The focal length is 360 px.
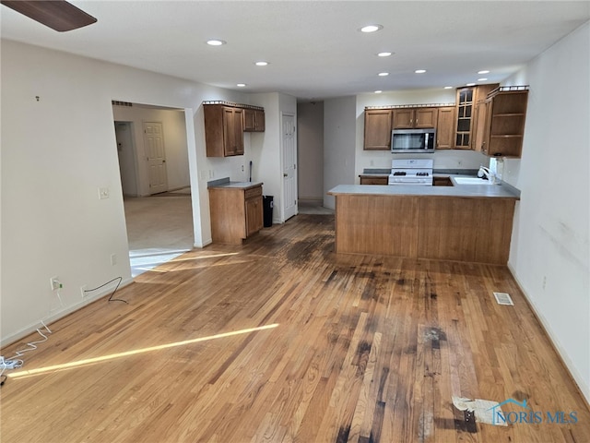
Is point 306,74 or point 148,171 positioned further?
point 148,171

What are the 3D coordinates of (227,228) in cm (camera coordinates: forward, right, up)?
(583, -109, -11)

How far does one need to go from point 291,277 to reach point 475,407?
8.31ft

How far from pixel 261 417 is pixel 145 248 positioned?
4302 millimetres

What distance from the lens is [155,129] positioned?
1098cm

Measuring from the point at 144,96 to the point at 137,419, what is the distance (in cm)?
349

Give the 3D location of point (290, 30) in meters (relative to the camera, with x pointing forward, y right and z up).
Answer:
(2.72, -0.03, 1.42)

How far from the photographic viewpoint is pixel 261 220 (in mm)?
6273

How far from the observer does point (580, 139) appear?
266cm

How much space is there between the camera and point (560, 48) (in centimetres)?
320

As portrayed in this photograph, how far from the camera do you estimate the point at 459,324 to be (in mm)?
3232

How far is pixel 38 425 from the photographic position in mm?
2139

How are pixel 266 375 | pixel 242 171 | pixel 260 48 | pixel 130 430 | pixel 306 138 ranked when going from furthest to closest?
1. pixel 306 138
2. pixel 242 171
3. pixel 260 48
4. pixel 266 375
5. pixel 130 430

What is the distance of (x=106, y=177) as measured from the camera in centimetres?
383

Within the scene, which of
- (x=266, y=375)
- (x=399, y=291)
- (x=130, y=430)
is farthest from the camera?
(x=399, y=291)

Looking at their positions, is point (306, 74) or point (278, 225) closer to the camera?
point (306, 74)

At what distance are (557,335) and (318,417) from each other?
2.05 meters

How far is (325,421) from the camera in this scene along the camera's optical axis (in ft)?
6.98

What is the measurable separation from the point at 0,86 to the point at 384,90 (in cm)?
567

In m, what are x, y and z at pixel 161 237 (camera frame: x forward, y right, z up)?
(6.45, -2.36, -0.29)

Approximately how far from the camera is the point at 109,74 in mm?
3793

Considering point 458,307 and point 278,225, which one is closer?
point 458,307

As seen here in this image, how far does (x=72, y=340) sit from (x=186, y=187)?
976cm
